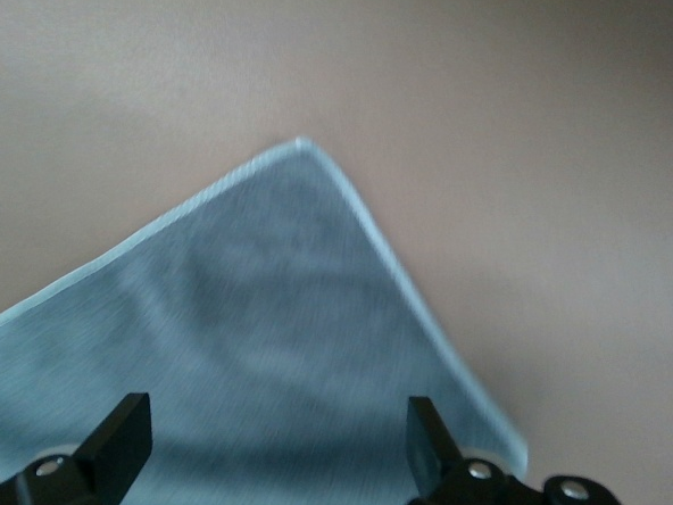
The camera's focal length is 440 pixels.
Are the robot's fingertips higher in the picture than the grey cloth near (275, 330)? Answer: No.
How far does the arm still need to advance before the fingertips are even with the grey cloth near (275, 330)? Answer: 6.8 cm.
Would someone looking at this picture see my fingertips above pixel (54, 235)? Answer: No.
